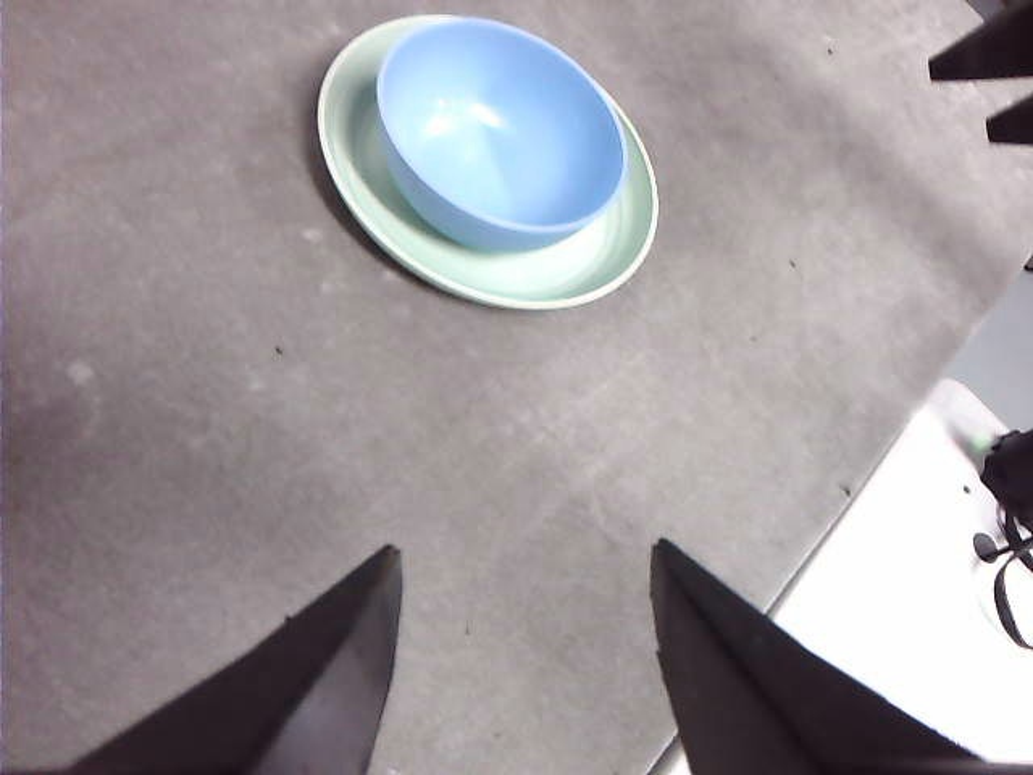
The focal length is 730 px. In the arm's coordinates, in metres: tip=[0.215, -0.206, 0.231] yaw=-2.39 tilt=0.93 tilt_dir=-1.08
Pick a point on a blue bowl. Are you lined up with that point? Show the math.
Blue bowl: pixel (504, 141)
Spot straight below the gripper: (364, 714)
Error right in the picture ≈ 0.047 m
Error up in the picture ≈ 0.324 m
Picture right, in the arm's axes = (cos(yaw), sin(yaw)) = (cos(-2.39), sin(-2.39)) = (-0.731, -0.683)
Picture up, in the arm's axes = (-sin(yaw), cos(yaw)) = (0.683, -0.731)
Move = error right × picture right + error up × picture up = 0.047 × (-0.731, -0.683) + 0.324 × (0.683, -0.731) = (0.187, -0.269) m
Target = tip + move = (0.215, -0.206) + (0.187, -0.269) = (0.402, -0.475) m
Distance to move = √(0.187² + (-0.269)²) = 0.328 m
Lined up (within 0.02 m)? 0.328 ≥ 0.02, so no
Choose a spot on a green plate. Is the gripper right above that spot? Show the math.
Green plate: pixel (583, 267)
Spot straight below the gripper: (364, 714)
Error right in the picture ≈ 0.101 m
Error up in the picture ≈ 0.247 m
Picture right, in the arm's axes = (cos(yaw), sin(yaw)) = (cos(-2.39), sin(-2.39)) = (-0.731, -0.683)
Picture up, in the arm's axes = (-sin(yaw), cos(yaw)) = (0.683, -0.731)
Move = error right × picture right + error up × picture up = 0.101 × (-0.731, -0.683) + 0.247 × (0.683, -0.731) = (0.095, -0.250) m
Target = tip + move = (0.215, -0.206) + (0.095, -0.250) = (0.310, -0.456) m
Distance to move = √(0.095² + (-0.250)²) = 0.267 m
Lined up (within 0.02 m)? 0.267 ≥ 0.02, so no
